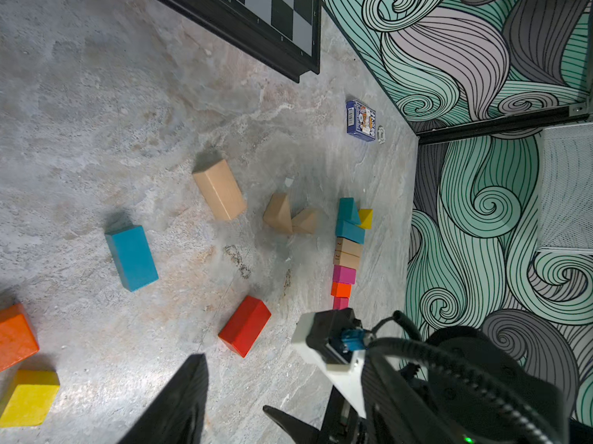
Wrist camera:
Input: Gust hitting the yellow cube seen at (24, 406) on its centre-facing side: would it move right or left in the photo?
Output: Left
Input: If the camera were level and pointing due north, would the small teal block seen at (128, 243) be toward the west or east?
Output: West
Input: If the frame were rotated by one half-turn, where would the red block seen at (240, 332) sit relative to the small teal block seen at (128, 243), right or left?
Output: Left
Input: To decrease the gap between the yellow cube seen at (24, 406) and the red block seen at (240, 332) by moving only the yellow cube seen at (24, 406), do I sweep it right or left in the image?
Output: Right
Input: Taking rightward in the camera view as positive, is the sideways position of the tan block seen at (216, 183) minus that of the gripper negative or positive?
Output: Negative
